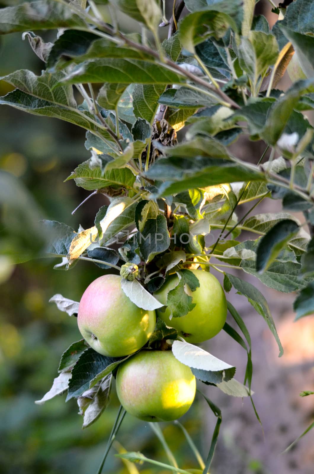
Which is the more faraway one, the apple at [155, 386] or the green leaf at [122, 72]?
apple

Before the grasp: does the green apple at [113, 318] fit within a 10 cm grip aperture?
yes

How far does the apple at [155, 386] sit from the green apple at [113, 318] (centimetres)? Just the number.
7.1

How broad is the apple cluster (centimetres)? Just the number.
13.9

What's the grasp width for the apple at [155, 386] (centimetres)? Just the number.
7.3

How far are the green leaf at [122, 72] and the apple cluster at [134, 330] from each other (centimetres)? Just the number.
22.4

Measure the green leaf at [122, 72] for me, longest side. (Unit: centimetres) Just the number.
8.1

